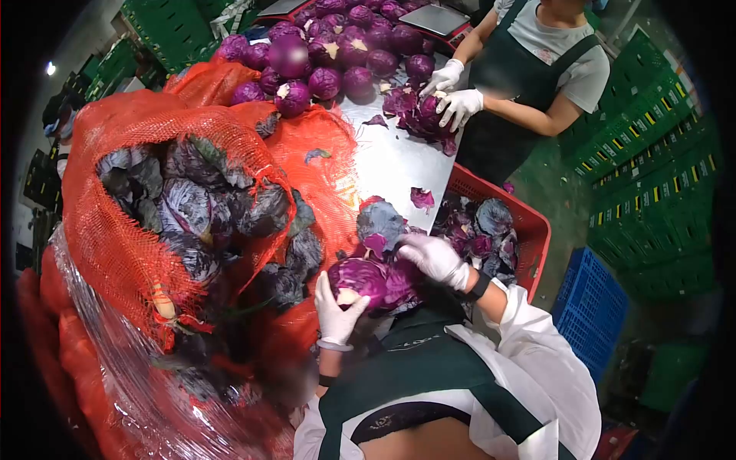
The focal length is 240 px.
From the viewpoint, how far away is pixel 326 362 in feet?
1.225

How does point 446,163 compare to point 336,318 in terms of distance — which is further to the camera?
point 446,163

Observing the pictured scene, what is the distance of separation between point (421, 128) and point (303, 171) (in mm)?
348

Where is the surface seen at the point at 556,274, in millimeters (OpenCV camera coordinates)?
(1344, 346, 1286)

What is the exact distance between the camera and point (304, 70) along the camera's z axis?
579mm

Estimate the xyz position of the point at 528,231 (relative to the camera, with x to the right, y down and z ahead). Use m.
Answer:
(0.703, 0.021, 0.880)

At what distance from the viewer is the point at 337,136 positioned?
0.650 metres

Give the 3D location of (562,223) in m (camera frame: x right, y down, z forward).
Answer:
(1.478, -0.027, 1.373)

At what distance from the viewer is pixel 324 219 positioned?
1.923 ft

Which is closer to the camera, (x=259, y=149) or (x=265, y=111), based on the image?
(x=259, y=149)

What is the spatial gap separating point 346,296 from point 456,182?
796 mm

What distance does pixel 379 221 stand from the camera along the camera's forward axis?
0.577m

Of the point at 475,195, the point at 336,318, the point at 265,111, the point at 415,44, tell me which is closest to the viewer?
the point at 336,318

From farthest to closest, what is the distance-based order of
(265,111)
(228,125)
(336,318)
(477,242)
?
1. (477,242)
2. (265,111)
3. (336,318)
4. (228,125)

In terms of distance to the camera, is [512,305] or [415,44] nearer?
[512,305]

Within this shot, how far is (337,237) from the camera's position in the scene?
57.7 centimetres

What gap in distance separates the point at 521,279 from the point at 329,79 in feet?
3.408

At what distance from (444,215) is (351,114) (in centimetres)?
53.7

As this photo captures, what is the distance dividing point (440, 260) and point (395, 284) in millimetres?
151

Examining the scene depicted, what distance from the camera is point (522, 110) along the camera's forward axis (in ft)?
1.553

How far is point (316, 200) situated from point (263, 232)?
0.220 metres

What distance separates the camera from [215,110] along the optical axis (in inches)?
11.18

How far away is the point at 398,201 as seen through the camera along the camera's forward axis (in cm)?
59.2
